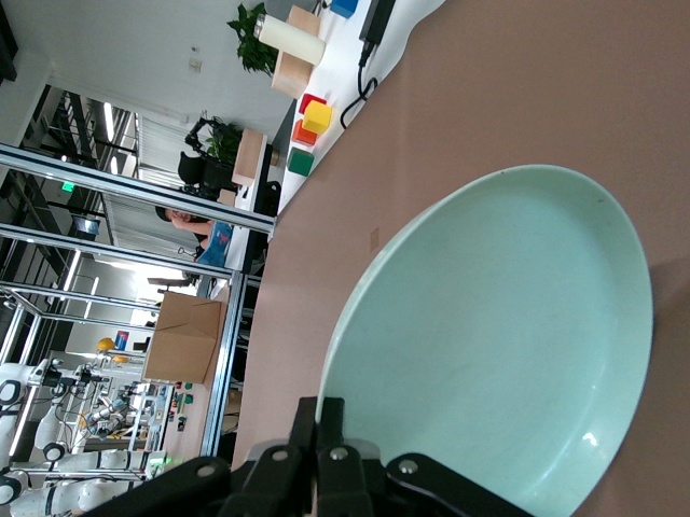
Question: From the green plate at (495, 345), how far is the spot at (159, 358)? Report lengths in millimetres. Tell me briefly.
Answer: The distance is about 1806 millimeters.

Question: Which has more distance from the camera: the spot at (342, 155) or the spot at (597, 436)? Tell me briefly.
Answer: The spot at (342, 155) is deeper.

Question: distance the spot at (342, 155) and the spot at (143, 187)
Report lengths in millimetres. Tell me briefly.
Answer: Around 636 millimeters.

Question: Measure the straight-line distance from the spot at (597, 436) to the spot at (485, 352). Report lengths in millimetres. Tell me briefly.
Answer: Around 81 millimeters.

